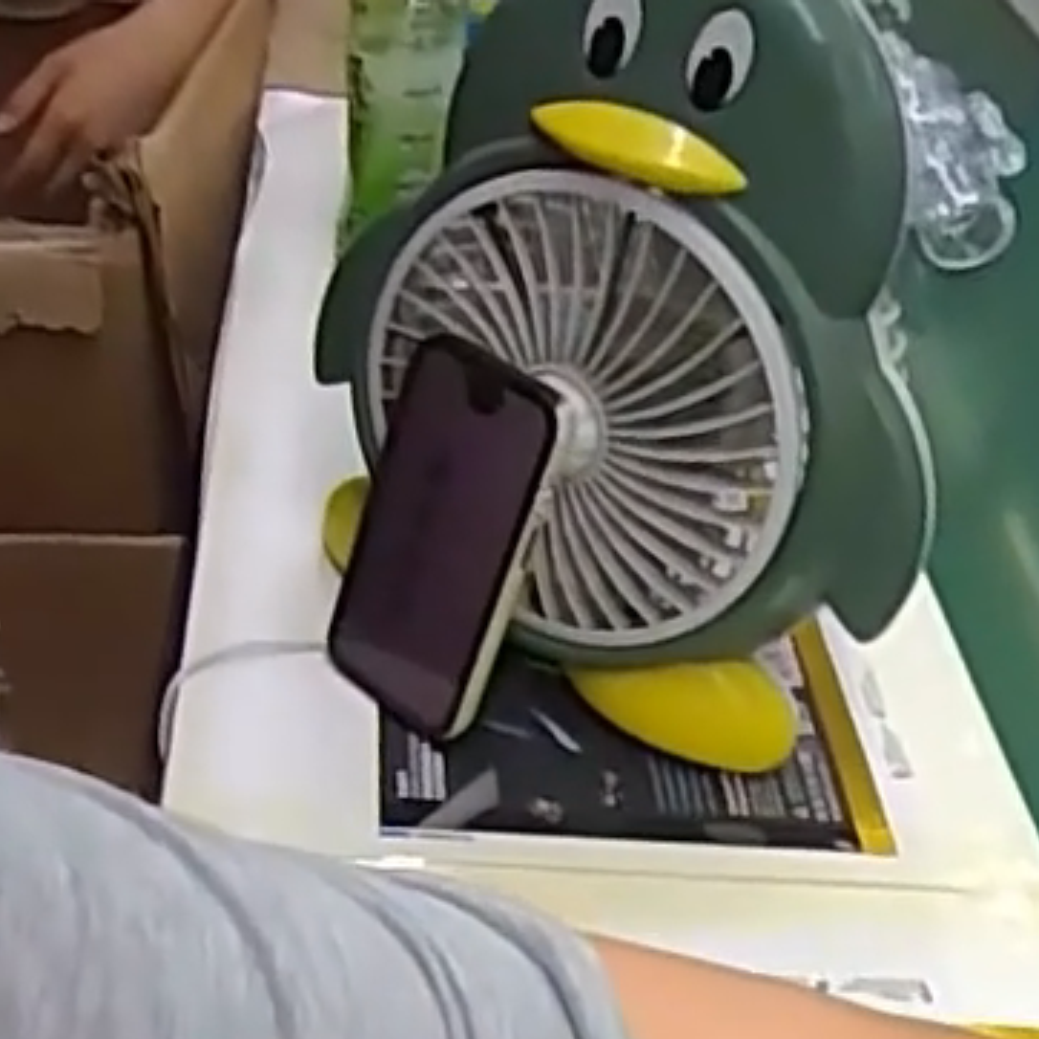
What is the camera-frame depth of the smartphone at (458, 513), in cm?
62.4
